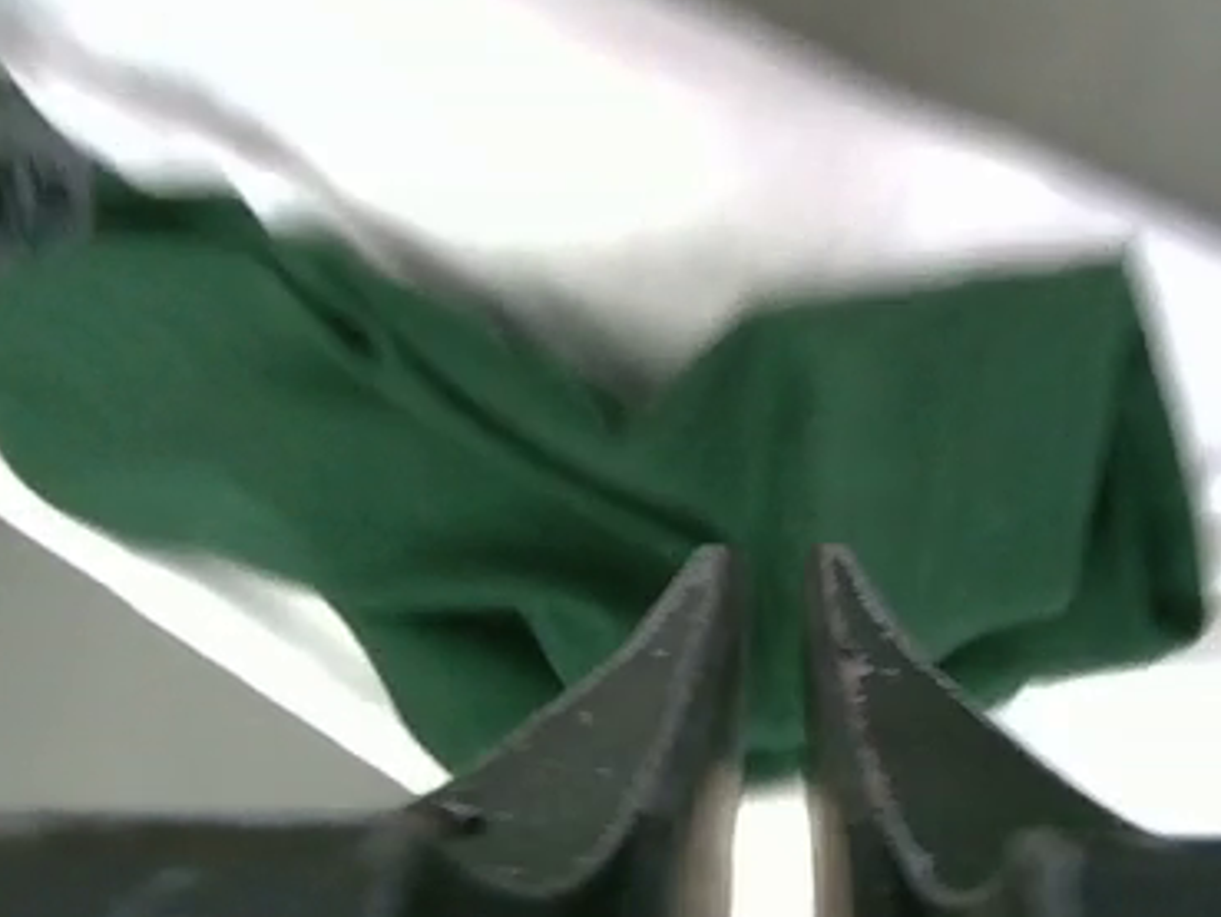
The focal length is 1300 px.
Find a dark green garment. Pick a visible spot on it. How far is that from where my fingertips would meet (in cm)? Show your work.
Where the fingertips would meet: pixel (771, 571), depth: about 14.9 cm
Dark green garment: pixel (213, 385), depth: about 24.2 cm
Forward = object depth - fingertip depth = 24.2 - 14.9 = 9.3 cm
Right of the fingertips: about -10.7 cm
Down from the fingertips: about -2.2 cm
Total distance = sqrt(forward^2 + right^2 + down^2) = sqrt(9.3^2 + (-10.7)^2 + (-2.2)^2) = 14.3 cm
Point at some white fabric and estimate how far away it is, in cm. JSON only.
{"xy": [249, 4], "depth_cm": 23.9}
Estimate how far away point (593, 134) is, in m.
0.234
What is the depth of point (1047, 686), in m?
0.226
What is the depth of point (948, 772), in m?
0.084
